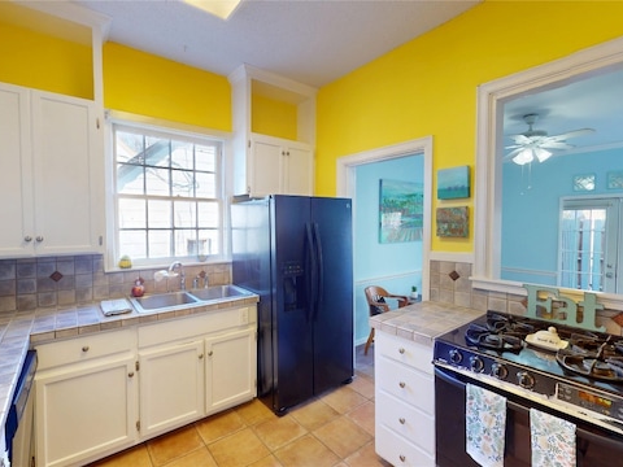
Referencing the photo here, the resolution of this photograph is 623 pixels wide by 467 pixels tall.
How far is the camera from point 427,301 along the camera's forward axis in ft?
7.31

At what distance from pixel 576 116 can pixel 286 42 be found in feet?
9.98

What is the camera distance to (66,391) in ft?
5.42

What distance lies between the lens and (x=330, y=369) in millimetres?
2645

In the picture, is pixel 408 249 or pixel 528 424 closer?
pixel 528 424

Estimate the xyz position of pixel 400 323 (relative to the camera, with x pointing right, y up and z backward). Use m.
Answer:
(0.50, -0.52, -1.77)

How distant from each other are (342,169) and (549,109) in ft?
6.79

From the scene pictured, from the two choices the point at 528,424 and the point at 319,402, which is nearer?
the point at 528,424

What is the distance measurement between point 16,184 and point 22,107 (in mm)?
464

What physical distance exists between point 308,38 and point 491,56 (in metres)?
1.26

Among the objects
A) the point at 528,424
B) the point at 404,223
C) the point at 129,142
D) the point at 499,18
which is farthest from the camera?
the point at 404,223

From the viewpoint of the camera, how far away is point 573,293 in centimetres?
168

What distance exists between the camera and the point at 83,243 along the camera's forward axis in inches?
76.9

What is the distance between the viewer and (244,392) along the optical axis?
7.81 feet

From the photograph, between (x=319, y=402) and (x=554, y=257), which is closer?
(x=319, y=402)

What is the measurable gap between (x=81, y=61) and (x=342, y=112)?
2145 mm

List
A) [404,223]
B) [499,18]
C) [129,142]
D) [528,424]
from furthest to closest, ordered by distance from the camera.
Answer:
1. [404,223]
2. [129,142]
3. [499,18]
4. [528,424]

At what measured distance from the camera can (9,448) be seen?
1.07m

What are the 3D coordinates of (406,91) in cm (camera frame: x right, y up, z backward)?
(74, 112, -243)

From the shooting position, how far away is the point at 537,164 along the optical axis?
4542 millimetres

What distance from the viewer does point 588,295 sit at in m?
1.55

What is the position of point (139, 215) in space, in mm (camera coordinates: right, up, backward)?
(-1439, 146, -2481)

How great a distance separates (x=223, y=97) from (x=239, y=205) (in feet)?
3.49
